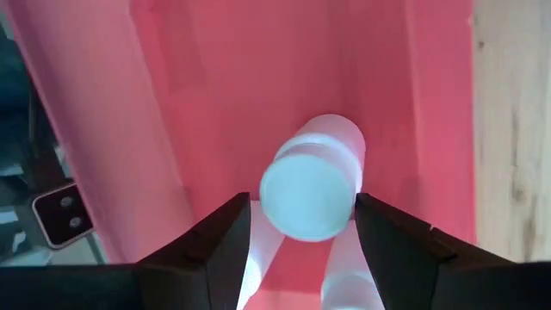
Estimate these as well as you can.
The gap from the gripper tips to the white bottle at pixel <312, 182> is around 0.4 inches.
